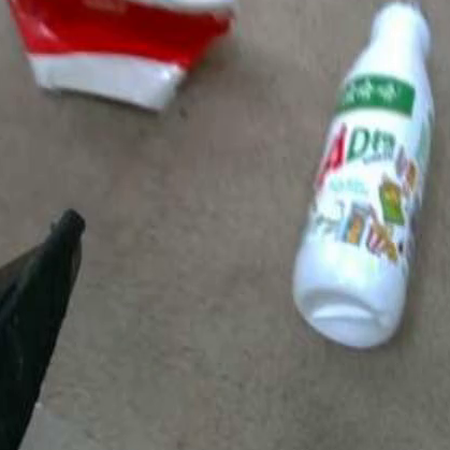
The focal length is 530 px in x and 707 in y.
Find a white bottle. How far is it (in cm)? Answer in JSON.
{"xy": [354, 252], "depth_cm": 19.3}
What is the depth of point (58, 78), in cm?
27.9
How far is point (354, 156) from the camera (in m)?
0.212
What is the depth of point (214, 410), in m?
0.214
